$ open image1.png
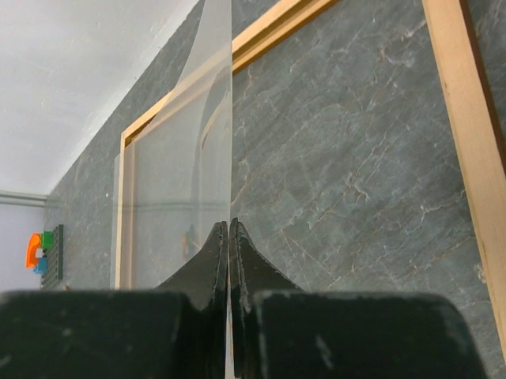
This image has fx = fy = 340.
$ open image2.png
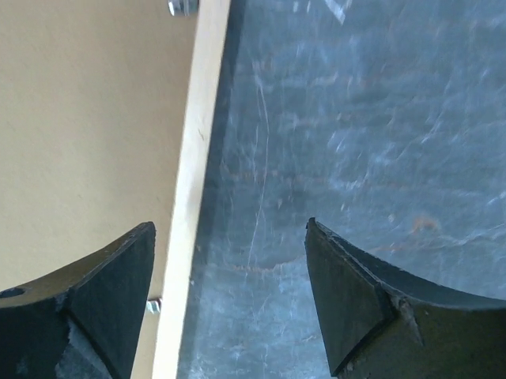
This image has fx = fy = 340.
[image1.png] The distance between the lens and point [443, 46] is 0.19 m.
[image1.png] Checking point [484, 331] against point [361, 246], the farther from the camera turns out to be point [361, 246].
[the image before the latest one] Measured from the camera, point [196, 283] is 0.08 m away.
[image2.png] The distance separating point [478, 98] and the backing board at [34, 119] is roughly 0.26 m.
